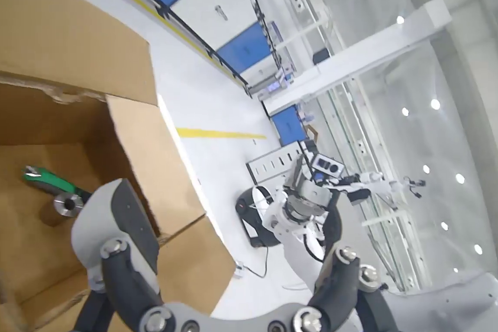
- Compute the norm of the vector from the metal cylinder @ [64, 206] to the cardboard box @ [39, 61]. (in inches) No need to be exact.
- 7 inches
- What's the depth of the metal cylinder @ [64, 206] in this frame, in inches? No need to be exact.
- 11 inches
